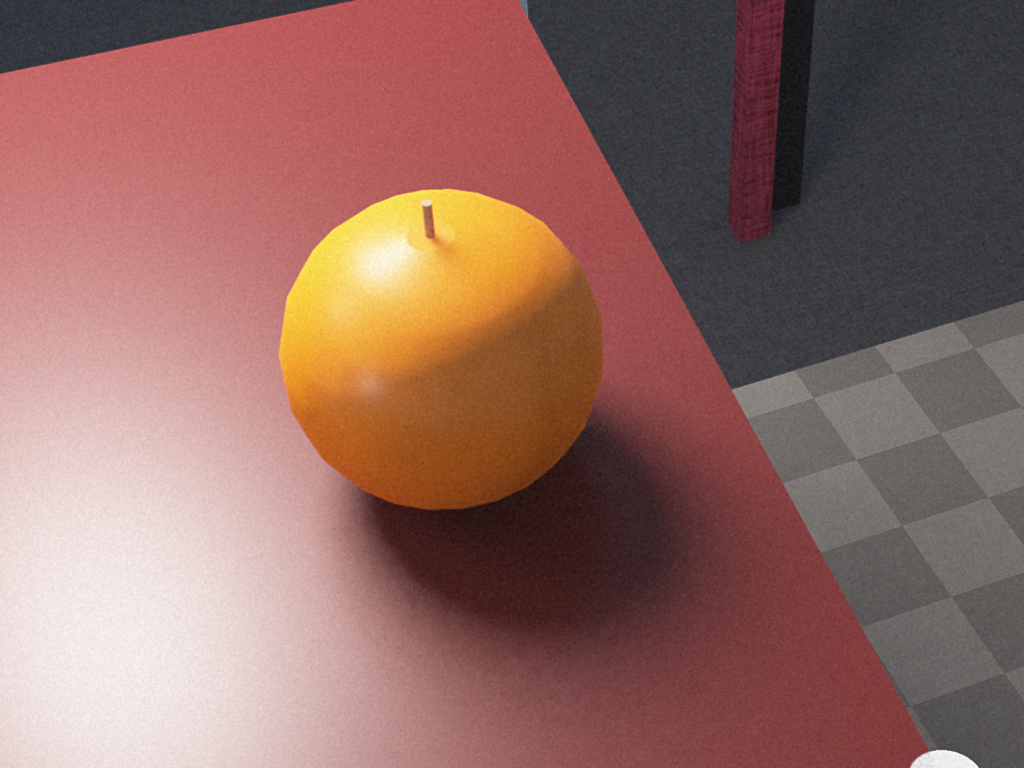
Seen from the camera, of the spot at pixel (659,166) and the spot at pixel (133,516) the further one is the spot at pixel (659,166).
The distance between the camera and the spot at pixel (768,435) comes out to 0.920m.
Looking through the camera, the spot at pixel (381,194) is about 0.572m away.
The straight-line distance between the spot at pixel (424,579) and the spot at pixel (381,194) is 0.155m.
